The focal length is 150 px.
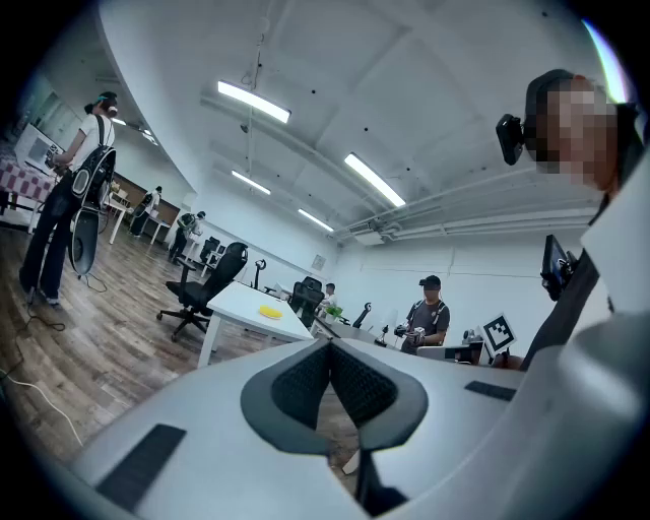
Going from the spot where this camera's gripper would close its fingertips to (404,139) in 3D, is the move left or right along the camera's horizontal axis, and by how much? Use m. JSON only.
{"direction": "right", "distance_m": 1.277}

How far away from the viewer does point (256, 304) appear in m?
1.043

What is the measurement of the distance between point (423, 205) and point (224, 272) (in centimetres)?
368.0

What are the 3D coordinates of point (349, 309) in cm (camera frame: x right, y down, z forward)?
(65.4, 131.5, 416.7)

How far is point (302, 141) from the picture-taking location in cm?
259.4

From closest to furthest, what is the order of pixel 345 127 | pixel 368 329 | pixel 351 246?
pixel 345 127
pixel 368 329
pixel 351 246

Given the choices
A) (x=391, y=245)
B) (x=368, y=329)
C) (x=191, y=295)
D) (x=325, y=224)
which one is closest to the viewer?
(x=191, y=295)

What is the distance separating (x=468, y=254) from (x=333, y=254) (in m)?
4.473

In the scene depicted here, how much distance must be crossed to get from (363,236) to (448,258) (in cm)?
223.4

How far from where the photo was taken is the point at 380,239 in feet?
12.905

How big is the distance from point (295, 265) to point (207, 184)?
420.1cm

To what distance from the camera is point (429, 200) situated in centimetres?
278.8

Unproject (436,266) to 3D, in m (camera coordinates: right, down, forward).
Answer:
(2.144, 0.084, 2.639)

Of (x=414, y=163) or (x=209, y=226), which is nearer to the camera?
(x=414, y=163)

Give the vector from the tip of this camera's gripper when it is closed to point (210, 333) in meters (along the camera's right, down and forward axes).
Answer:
(-0.606, 0.316, 0.534)

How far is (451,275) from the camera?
229.8 cm

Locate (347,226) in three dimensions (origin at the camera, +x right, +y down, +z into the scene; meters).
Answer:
(0.616, -1.019, 4.340)

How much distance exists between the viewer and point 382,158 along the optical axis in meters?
2.502

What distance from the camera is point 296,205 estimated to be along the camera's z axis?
196.59 inches

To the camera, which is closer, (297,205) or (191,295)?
(191,295)

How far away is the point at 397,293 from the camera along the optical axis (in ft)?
10.329

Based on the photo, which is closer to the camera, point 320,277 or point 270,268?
point 270,268

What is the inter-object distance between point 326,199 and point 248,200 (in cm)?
272.0

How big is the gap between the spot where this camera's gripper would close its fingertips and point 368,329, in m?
3.666

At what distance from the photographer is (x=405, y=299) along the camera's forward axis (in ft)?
9.543

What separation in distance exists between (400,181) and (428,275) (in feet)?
6.572

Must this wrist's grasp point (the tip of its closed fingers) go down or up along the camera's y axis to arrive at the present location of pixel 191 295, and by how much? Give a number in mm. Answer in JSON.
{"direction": "down", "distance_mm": 258}
